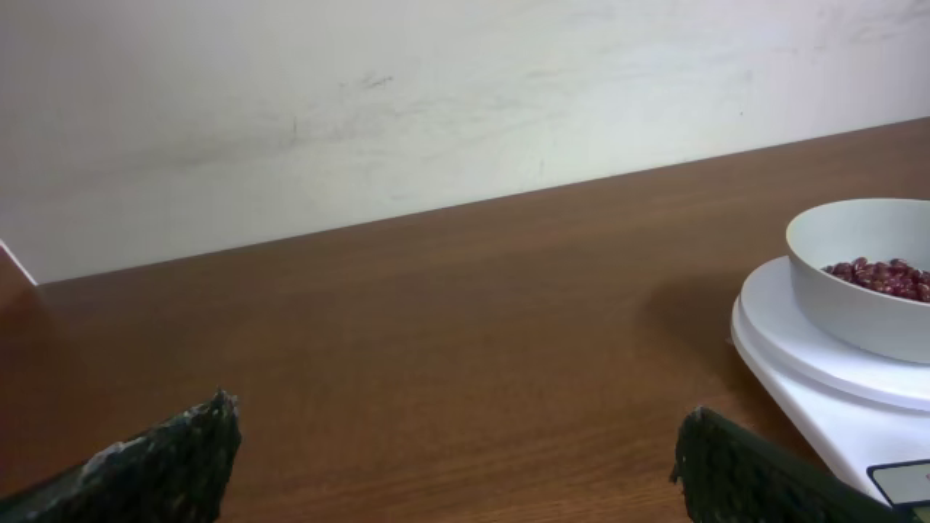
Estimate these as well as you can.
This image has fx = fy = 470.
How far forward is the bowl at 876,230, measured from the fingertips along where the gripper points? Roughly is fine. Approx. 213 mm
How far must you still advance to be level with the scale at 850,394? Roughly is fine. Approx. 123 mm
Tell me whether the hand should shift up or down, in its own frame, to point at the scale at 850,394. Down
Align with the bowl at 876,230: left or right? Right
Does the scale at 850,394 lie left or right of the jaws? Right
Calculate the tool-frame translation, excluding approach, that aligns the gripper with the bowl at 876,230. Right by 269 mm / down by 43 mm
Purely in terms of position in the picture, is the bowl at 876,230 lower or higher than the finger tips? Higher
